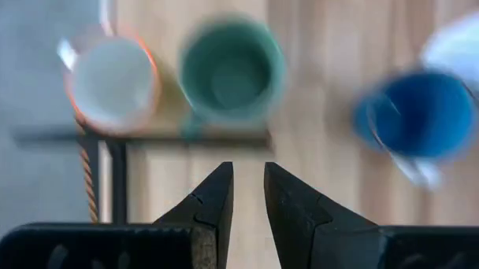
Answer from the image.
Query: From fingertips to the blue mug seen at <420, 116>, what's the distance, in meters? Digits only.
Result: 0.267
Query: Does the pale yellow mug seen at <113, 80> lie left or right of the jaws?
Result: left
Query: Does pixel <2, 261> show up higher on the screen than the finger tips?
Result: no
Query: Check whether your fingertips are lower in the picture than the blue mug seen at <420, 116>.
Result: yes
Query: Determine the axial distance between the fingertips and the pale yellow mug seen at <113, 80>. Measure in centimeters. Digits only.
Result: 12.5
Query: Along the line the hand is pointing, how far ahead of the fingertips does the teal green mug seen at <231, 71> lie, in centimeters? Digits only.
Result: 21.2
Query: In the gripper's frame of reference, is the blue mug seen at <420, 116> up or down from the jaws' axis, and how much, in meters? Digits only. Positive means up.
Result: -0.026
